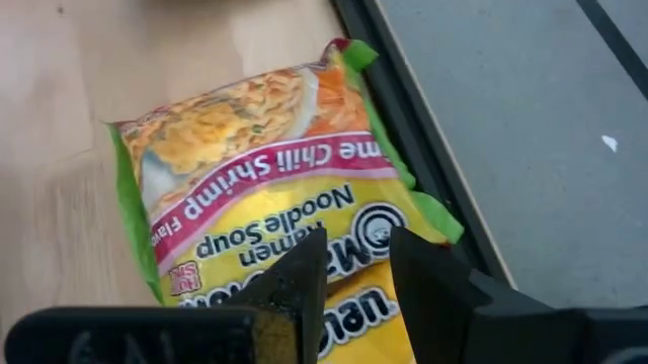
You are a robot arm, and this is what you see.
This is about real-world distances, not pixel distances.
Q: How far would I have to move to get from the point at column 489, row 22 to the point at column 249, row 164 in a straight line?
A: ~1.368 metres
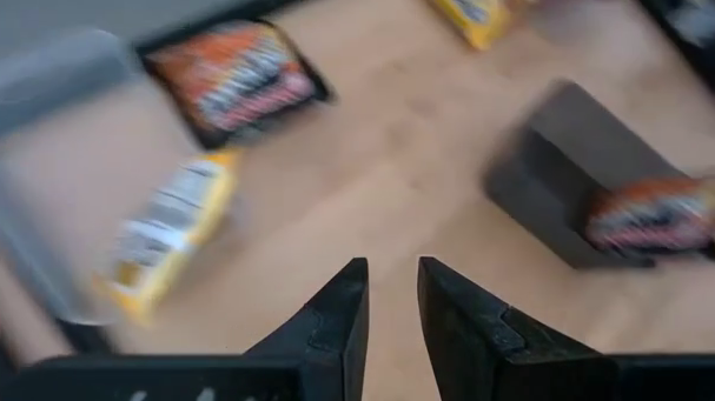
Q: How far would I have to move to get from the point at column 74, row 258 to the point at column 244, row 153 in a straight line?
A: ~0.168 metres
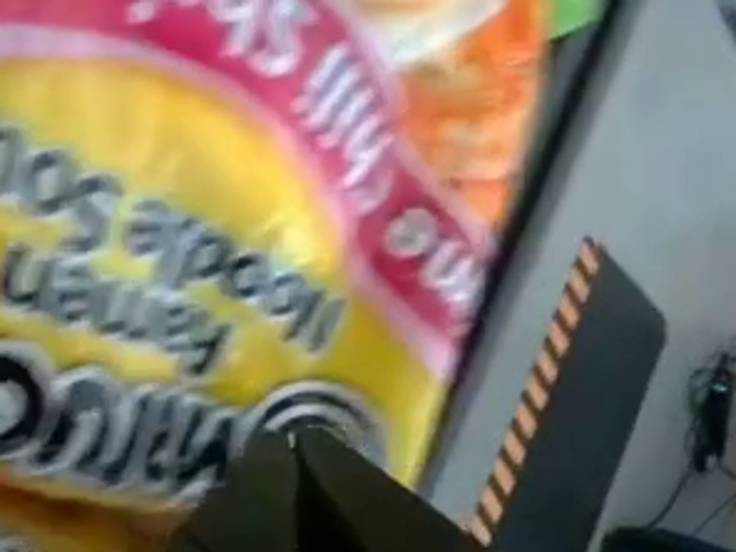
Q: How far would I have to move to get from the point at column 580, row 239 to the point at column 3, row 157 in a straight line?
A: ~1.853 metres
